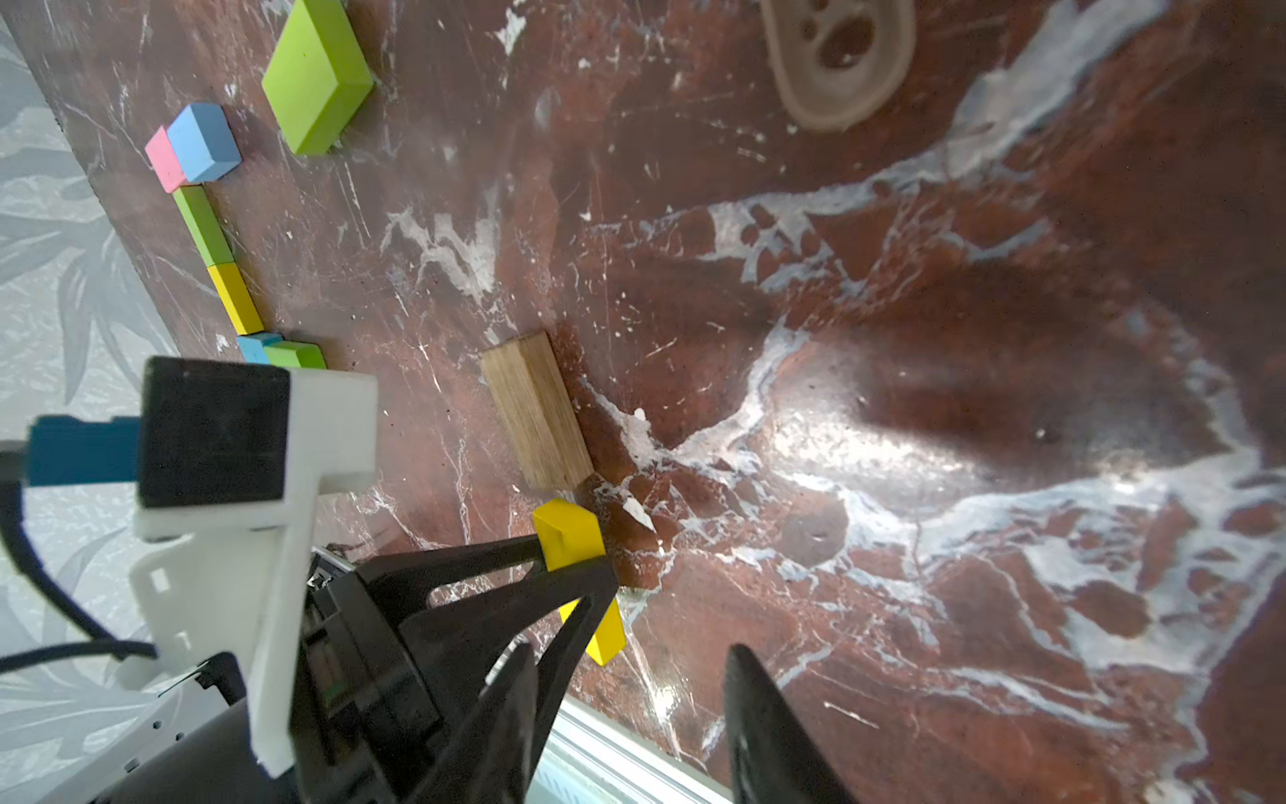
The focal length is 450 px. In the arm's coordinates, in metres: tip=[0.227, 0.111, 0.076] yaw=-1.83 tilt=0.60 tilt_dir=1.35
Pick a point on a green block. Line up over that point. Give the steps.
Green block: pixel (319, 82)
Spot straight below the gripper: (758, 479)
Error right in the picture ≈ -0.190 m
Error up in the picture ≈ 0.111 m
Picture right, in the arm's axes = (cos(yaw), sin(yaw)) = (cos(-1.83), sin(-1.83)) = (-0.256, -0.967)
Picture up, in the arm's axes = (-sin(yaw), cos(yaw)) = (0.967, -0.256)
Move = error right * picture right + error up * picture up = -0.190 * (-0.256, -0.967) + 0.111 * (0.967, -0.256) = (0.156, 0.155) m
Target = tip + move = (0.227, 0.111) + (0.156, 0.155) = (0.383, 0.266) m
Distance to move = sqrt(0.156^2 + 0.155^2) = 0.220 m
Lined up to begin with (within 0.02 m)? 0.220 >= 0.02, so no
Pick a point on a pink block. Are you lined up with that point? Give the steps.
Pink block: pixel (158, 149)
Spot straight below the gripper: (758, 479)
Error right in the picture ≈ -0.430 m
Error up in the picture ≈ 0.089 m
Picture right, in the arm's axes = (cos(yaw), sin(yaw)) = (cos(-1.83), sin(-1.83)) = (-0.256, -0.967)
Picture up, in the arm's axes = (-sin(yaw), cos(yaw)) = (0.967, -0.256)
Move = error right * picture right + error up * picture up = -0.430 * (-0.256, -0.967) + 0.089 * (0.967, -0.256) = (0.196, 0.393) m
Target = tip + move = (0.227, 0.111) + (0.196, 0.393) = (0.423, 0.504) m
Distance to move = sqrt(0.196^2 + 0.393^2) = 0.439 m
Lined up (within 0.02 m)? 0.439 >= 0.02, so no
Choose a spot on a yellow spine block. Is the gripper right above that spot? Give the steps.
Yellow spine block: pixel (569, 534)
Spot straight below the gripper: (758, 479)
Error right in the picture ≈ -0.065 m
Error up in the picture ≈ -0.039 m
Picture right, in the arm's axes = (cos(yaw), sin(yaw)) = (cos(-1.83), sin(-1.83)) = (-0.256, -0.967)
Picture up, in the arm's axes = (-sin(yaw), cos(yaw)) = (0.967, -0.256)
Move = error right * picture right + error up * picture up = -0.065 * (-0.256, -0.967) + (-0.039) * (0.967, -0.256) = (-0.021, 0.073) m
Target = tip + move = (0.227, 0.111) + (-0.021, 0.073) = (0.206, 0.184) m
Distance to move = sqrt((-0.021)^2 + 0.073^2) = 0.076 m
Lined up (within 0.02 m)? 0.076 >= 0.02, so no
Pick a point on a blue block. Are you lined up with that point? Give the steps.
Blue block: pixel (198, 132)
Spot straight below the gripper: (758, 479)
Error right in the picture ≈ -0.340 m
Error up in the picture ≈ 0.097 m
Picture right, in the arm's axes = (cos(yaw), sin(yaw)) = (cos(-1.83), sin(-1.83)) = (-0.256, -0.967)
Picture up, in the arm's axes = (-sin(yaw), cos(yaw)) = (0.967, -0.256)
Move = error right * picture right + error up * picture up = -0.340 * (-0.256, -0.967) + 0.097 * (0.967, -0.256) = (0.181, 0.304) m
Target = tip + move = (0.227, 0.111) + (0.181, 0.304) = (0.408, 0.415) m
Distance to move = sqrt(0.181^2 + 0.304^2) = 0.354 m
Lined up (within 0.02 m)? 0.354 >= 0.02, so no
